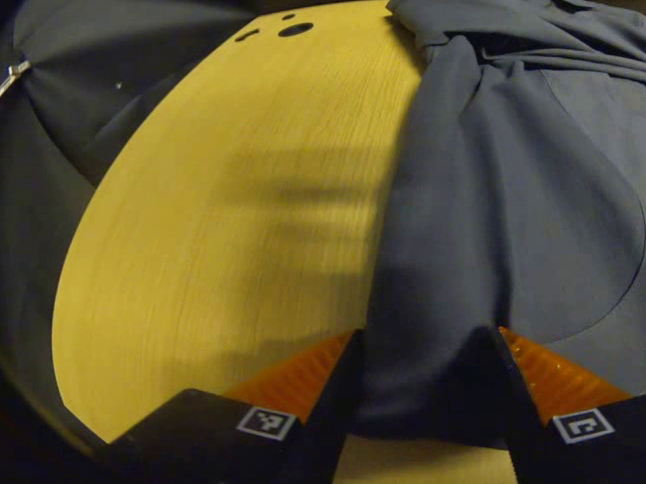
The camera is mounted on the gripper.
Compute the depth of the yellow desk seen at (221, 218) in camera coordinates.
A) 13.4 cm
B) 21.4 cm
B
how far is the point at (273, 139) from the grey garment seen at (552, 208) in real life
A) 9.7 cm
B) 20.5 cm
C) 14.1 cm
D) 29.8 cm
B
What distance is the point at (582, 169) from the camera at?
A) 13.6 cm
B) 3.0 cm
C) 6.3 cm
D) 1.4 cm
A
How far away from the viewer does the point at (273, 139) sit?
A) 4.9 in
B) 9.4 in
B
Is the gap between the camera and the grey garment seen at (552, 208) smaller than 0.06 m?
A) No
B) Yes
A
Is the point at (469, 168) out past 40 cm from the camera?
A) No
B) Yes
A
